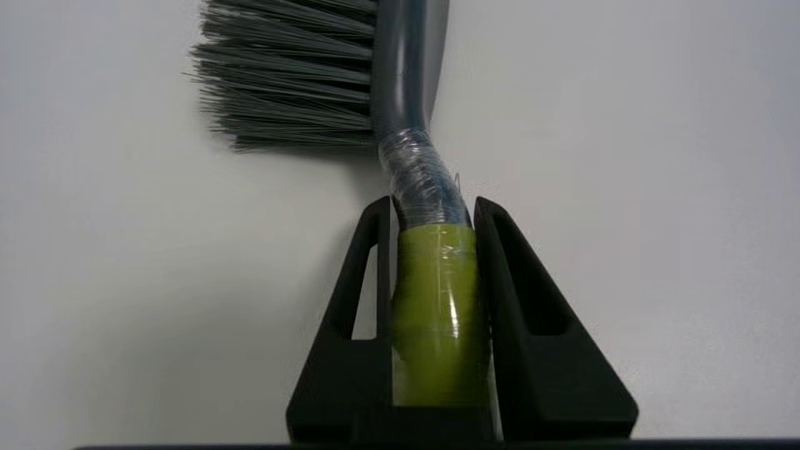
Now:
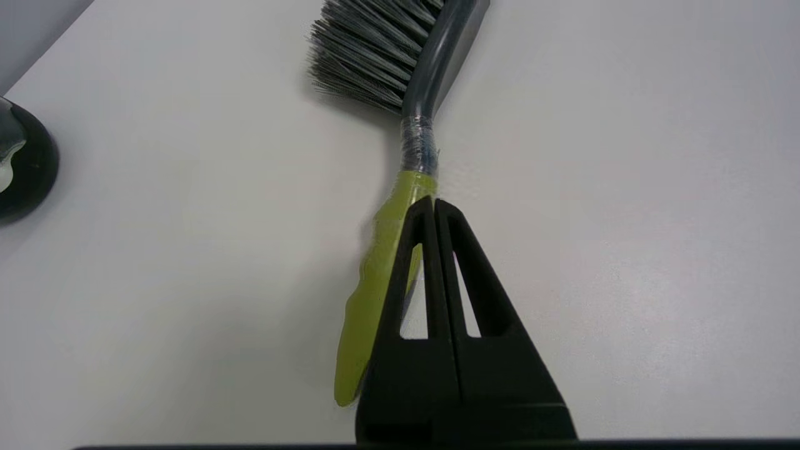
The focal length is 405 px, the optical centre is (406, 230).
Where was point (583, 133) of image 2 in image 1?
[716, 203]
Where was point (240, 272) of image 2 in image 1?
[43, 399]
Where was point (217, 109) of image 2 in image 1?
[82, 89]
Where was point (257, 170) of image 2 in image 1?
[124, 202]
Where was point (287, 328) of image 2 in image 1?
out of view
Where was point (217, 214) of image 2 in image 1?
[32, 275]
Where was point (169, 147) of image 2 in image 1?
out of view
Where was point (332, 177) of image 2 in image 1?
[255, 231]
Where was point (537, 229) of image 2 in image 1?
[636, 383]
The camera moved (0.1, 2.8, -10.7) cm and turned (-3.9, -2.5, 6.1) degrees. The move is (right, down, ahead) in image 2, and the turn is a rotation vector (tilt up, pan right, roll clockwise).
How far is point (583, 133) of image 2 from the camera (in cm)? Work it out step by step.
Same point in image 1: (716, 203)
Lens distortion: small
Corrected for the turn = (716, 203) rotated by (3.9, 2.5, -6.1) degrees = (742, 138)
Parallax in x = 742 - 583 = 159 px
Pixels from centre = 742 - 406 = 336 px
Depth = (focal length * move right - pixels from centre * move ahead) / parallax = (405 * 0.1 - 336 * (-10.7)) / 159 = (40.5 - (-3595.2)) / 159 = 3635.7 / 159 = 22.9 cm
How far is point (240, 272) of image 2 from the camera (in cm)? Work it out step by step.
Same point in image 1: (43, 399)
Lens distortion: small
Corrected for the turn = (43, 399) rotated by (3.9, 2.5, -6.1) degrees = (100, 396)
Parallax in x = 100 - 240 = -140 px
Pixels from centre = 100 - 406 = -306 px
Depth = (focal length * move right - pixels from centre * move ahead) / parallax = (405 * 0.1 - (-306) * (-10.7)) / (-140) = (40.5 - 3274.2) / (-140) = -3233.7 / (-140) = 23.1 cm
